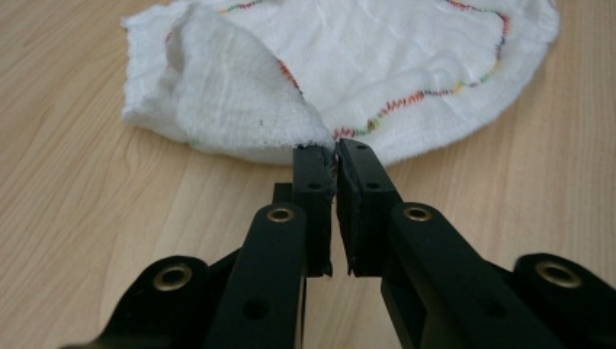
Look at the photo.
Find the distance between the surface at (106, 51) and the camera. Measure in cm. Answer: around 22.4 cm
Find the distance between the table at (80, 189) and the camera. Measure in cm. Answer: around 17.2 cm
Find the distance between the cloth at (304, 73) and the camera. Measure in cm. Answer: around 19.7 cm
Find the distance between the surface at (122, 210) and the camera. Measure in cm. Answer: around 16.5 cm
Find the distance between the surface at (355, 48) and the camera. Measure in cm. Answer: around 20.2 cm
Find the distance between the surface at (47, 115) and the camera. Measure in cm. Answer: around 19.9 cm
